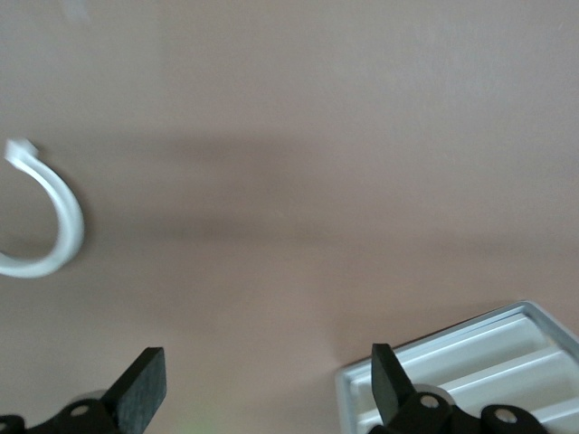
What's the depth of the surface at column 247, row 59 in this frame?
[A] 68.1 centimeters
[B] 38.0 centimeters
B
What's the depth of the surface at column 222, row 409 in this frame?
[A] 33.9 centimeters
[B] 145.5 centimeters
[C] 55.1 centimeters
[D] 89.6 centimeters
C
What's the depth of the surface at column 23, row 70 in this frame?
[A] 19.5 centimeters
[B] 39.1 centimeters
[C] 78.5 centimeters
B
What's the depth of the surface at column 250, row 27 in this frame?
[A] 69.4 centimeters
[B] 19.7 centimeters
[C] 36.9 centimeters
C
